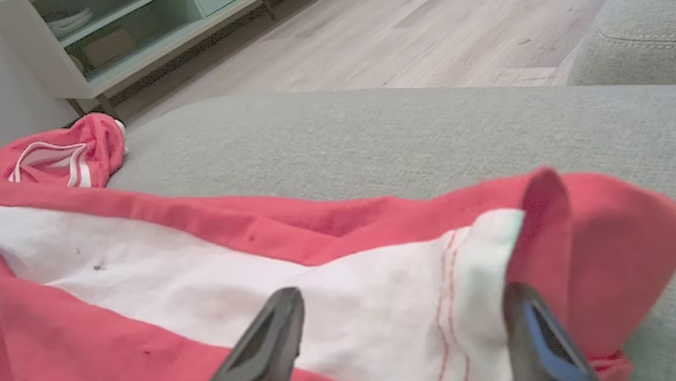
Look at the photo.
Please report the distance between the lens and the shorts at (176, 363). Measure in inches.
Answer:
Estimated at 6 in.
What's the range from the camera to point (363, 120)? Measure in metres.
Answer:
Close to 0.35 m.
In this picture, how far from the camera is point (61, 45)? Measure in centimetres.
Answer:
It's roughly 184 cm from the lens.
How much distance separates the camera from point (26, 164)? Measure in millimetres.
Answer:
Somewhere near 457 mm.
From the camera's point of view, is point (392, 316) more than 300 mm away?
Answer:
no
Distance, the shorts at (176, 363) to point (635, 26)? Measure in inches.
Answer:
approx 18 in
